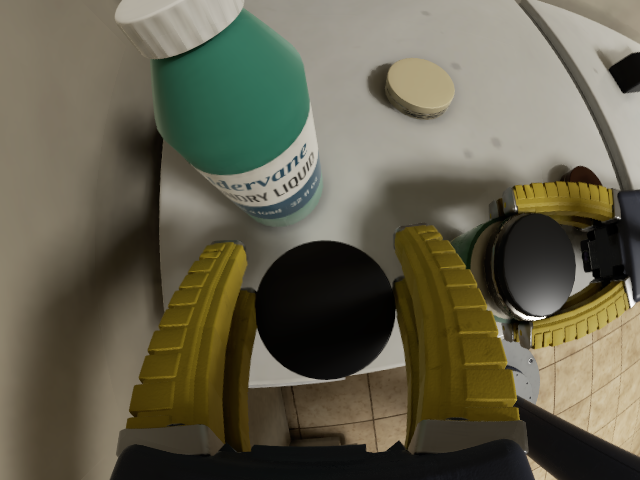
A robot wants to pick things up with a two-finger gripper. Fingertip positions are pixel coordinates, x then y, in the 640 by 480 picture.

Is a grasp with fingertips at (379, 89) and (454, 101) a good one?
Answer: Yes

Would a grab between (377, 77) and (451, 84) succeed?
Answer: Yes

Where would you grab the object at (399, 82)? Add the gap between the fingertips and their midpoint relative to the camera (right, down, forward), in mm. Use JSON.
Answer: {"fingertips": [[379, 78], [455, 107]], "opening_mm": 90, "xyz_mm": [107, -162, 272]}

